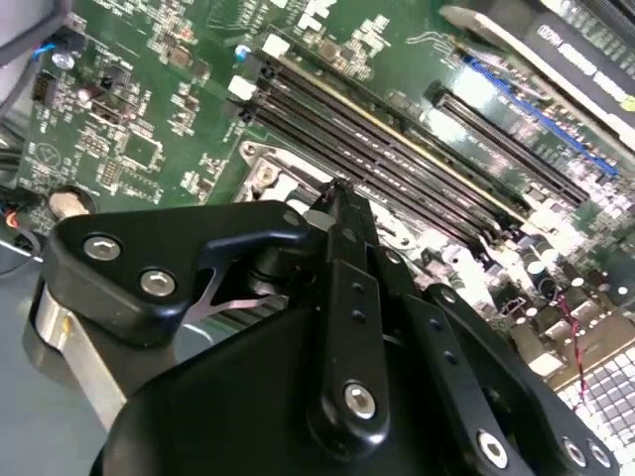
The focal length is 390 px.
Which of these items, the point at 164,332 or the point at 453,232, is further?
the point at 453,232

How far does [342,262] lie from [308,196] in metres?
0.102

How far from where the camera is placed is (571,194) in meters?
0.185

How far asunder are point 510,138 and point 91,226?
0.168 m

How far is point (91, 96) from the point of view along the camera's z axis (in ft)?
0.553

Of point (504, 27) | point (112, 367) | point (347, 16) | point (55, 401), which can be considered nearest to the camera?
point (112, 367)

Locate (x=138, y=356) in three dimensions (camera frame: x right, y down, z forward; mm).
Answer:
(-31, 21, 69)

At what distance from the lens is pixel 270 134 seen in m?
0.186

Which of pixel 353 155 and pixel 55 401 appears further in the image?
pixel 55 401

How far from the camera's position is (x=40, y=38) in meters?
0.144

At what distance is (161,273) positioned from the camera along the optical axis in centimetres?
7.4

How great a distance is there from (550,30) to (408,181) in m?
0.101

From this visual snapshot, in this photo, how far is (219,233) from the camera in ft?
0.304

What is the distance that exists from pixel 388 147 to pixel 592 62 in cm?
9.1

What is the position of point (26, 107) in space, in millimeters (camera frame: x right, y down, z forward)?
(-148, -65, 199)

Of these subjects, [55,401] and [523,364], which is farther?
[55,401]

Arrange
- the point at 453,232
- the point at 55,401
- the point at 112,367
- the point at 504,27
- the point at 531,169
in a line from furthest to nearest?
the point at 55,401 → the point at 453,232 → the point at 531,169 → the point at 504,27 → the point at 112,367

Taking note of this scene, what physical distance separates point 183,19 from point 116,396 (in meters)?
0.153

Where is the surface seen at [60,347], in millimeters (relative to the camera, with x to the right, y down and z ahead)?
(-50, 22, 76)

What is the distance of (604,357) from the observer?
208mm

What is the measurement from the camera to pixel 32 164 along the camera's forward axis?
20.0 cm

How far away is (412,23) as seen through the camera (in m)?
0.158

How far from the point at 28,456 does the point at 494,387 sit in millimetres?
378
